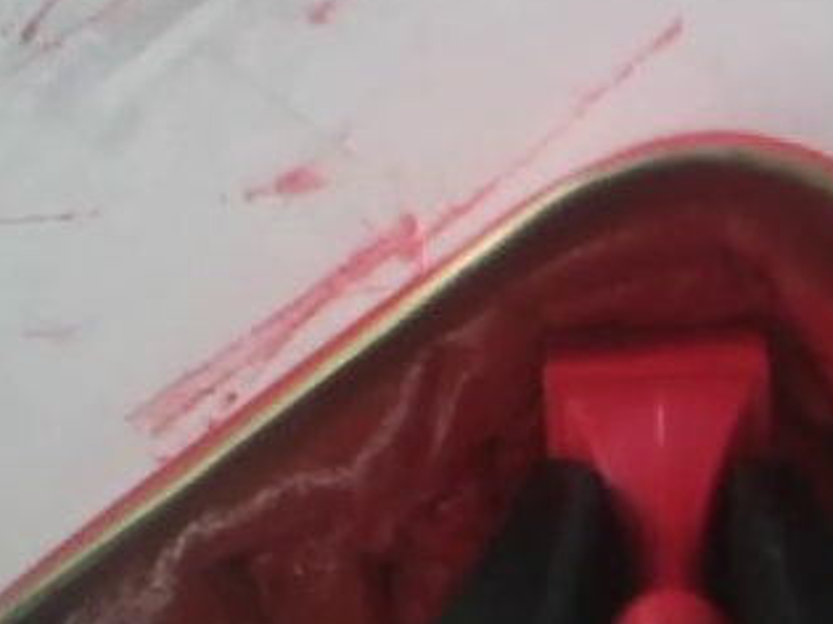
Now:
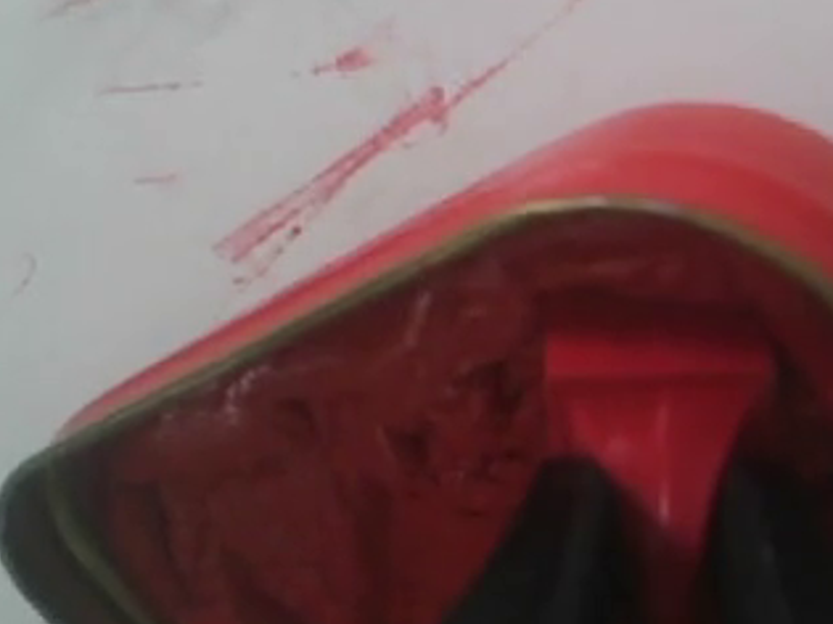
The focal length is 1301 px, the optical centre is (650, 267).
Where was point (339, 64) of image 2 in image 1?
[280, 187]
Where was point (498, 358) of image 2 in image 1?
moved
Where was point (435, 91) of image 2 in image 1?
[405, 220]
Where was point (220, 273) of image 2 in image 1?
[138, 450]
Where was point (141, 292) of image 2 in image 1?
[40, 472]
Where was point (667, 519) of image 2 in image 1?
moved
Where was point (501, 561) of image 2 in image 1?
on the gripper
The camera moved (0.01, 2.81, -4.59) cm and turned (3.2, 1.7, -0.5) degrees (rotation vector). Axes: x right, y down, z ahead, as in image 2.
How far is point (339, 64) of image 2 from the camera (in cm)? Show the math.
In image 1: (280, 187)
Lens distortion: small
With the camera's turn undone = (280, 187) rotated by (-3.2, -1.7, 0.5) degrees = (239, 256)
Shift in y = 256 − 64 = 192 px
Pixels from centre = 256 − 267 = -11 px
Depth = (focal length × move down − pixels from centre × move ahead) / shift = (1301 × 2.81 − (-11) × (-4.59)) / 192 = (3655.81 − 50.49) / 192 = 3605.32 / 192 = 18.8 cm
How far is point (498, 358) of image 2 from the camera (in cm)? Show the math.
In image 1: it moved, so can't triangulate
Depth by eye ≈ 14.2 cm
